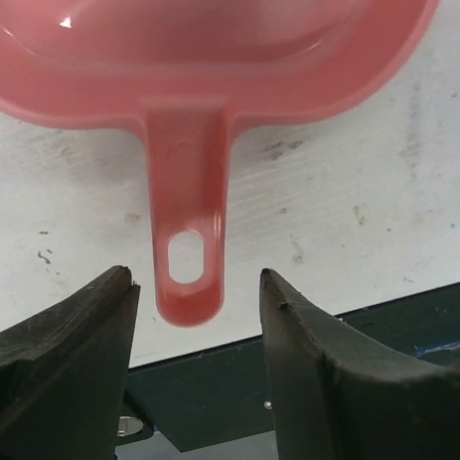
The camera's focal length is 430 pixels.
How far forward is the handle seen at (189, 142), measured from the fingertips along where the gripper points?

The remaining forward travel before the fingers are even with the handle seen at (189, 142) is 0.010 metres.

